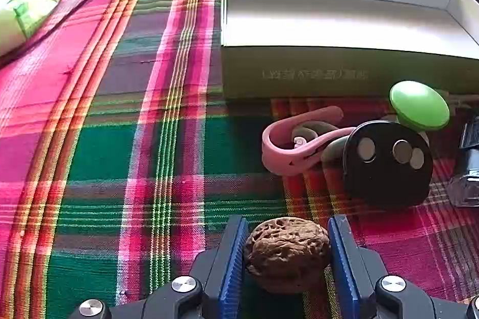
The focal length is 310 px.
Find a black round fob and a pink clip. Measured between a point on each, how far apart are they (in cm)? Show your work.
Black round fob: pixel (387, 163), depth ~ 13.6 cm
Pink clip: pixel (290, 162), depth ~ 13.8 cm
Difference across the image ~ 4.4 cm
Depth difference = 13.8 - 13.6 = 0.2 cm
Straight-line distance = sqrt(difference across the image**2 + depth difference**2) = sqrt(4.4**2 + 0.2**2) = 4.4 cm
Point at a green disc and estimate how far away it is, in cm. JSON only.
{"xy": [418, 105], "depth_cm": 14.4}
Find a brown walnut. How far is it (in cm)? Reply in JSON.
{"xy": [287, 252], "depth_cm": 10.1}
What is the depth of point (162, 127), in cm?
16.0
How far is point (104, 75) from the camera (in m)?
0.184
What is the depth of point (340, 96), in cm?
18.4
